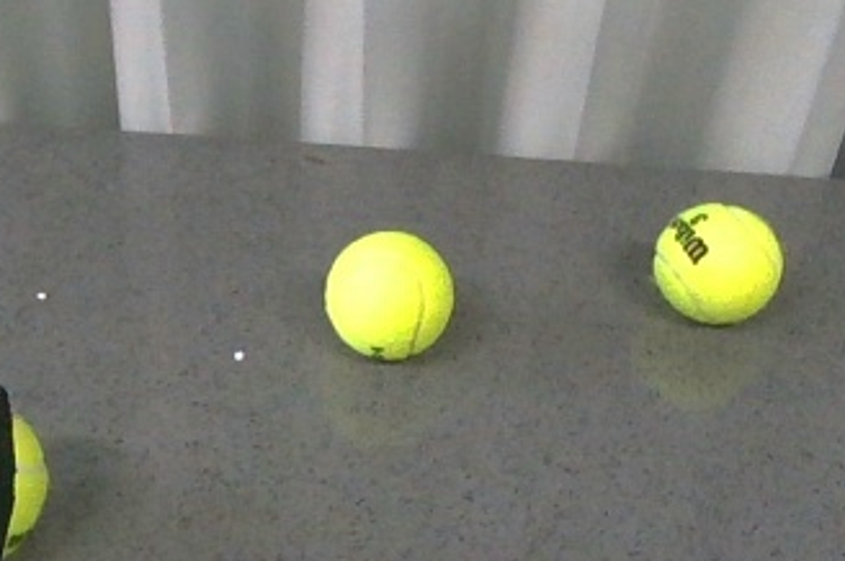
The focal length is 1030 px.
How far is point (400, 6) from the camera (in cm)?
70.8
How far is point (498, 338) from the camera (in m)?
0.574
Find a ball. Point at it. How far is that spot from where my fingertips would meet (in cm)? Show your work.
Where the fingertips would meet: at (421, 432), depth ≈ 10.2 cm
Ball: at (387, 279), depth ≈ 52.2 cm
Ahead = object depth - fingertip depth = 52.2 - 10.2 = 42.0 cm
Right of the fingertips ≈ 2.0 cm
Down from the fingertips ≈ 1.1 cm
Straight-line distance = √(ahead² + right² + down²) = √(42.0² + 2.0² + 1.1²) = 42.1 cm
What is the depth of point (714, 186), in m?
0.741
